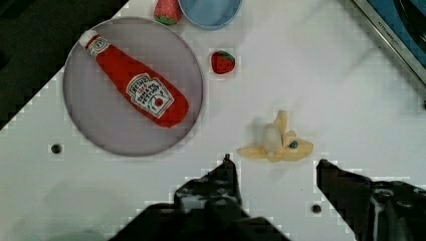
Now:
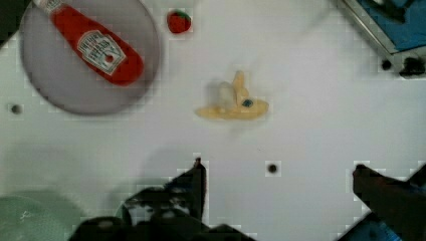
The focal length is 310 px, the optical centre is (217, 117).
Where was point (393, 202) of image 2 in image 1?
on the gripper
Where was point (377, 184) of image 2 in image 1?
on the gripper
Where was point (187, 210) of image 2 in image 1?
on the gripper
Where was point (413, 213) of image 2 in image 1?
on the gripper
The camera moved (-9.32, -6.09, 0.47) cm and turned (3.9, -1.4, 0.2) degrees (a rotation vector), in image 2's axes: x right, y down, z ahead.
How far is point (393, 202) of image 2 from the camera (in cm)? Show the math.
Match in image 1: it moves with the camera, so can't triangulate
Estimated depth ≈ 13.4 cm
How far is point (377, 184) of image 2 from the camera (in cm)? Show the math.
Match in image 1: it moves with the camera, so can't triangulate
Estimated depth ≈ 14.8 cm
